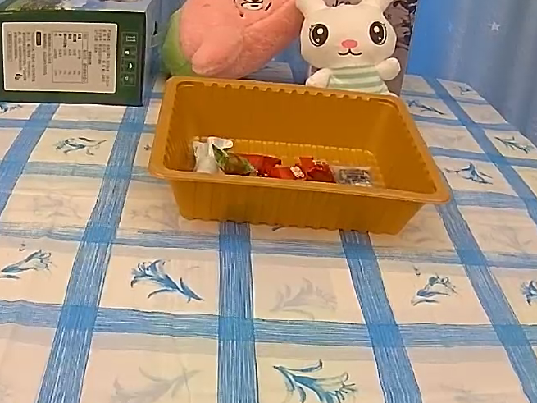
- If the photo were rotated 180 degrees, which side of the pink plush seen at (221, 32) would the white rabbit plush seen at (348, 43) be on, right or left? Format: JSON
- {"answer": "left"}
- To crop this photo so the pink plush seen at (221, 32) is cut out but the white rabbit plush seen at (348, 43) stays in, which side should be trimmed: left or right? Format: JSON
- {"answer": "left"}
